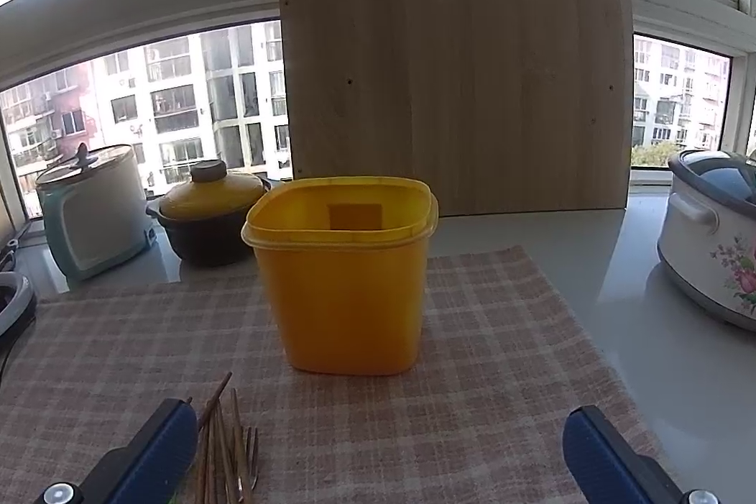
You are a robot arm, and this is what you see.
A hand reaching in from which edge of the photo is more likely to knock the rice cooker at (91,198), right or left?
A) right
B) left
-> B
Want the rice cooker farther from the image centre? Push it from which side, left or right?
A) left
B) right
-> B
